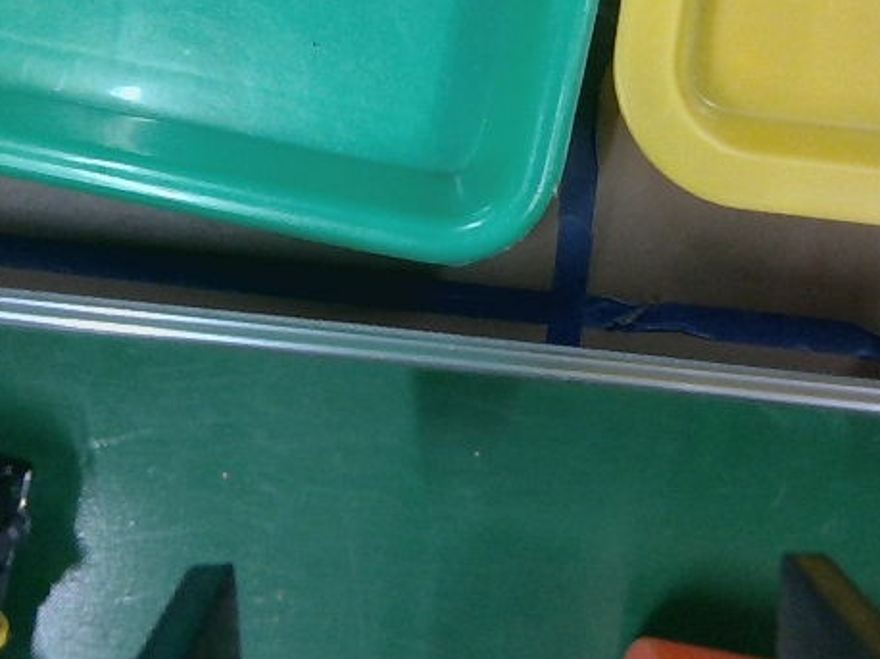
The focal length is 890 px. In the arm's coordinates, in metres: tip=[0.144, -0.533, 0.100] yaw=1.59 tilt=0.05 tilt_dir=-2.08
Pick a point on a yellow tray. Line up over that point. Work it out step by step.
Yellow tray: at (831, 45)
Where the gripper would land: (497, 506)
Gap right in the image ≈ 0.092 m
Gap up in the image ≈ 0.105 m
Image right, in the arm's axes = (cos(yaw), sin(yaw)) = (cos(1.59), sin(1.59)) = (-0.019, 1.000)
Image up, in the arm's axes = (-sin(yaw), cos(yaw)) = (-1.000, -0.019)
Move = gap right × image right + gap up × image up = 0.092 × (-0.019, 1.000) + 0.105 × (-1.000, -0.019) = (-0.107, 0.090) m
Target = tip + move = (0.144, -0.533) + (-0.107, 0.090) = (0.037, -0.443) m
Length of the move = √((-0.107)² + 0.090²) = 0.140 m
Lined up to begin with (within 0.02 m)? 0.140 ≥ 0.02, so no
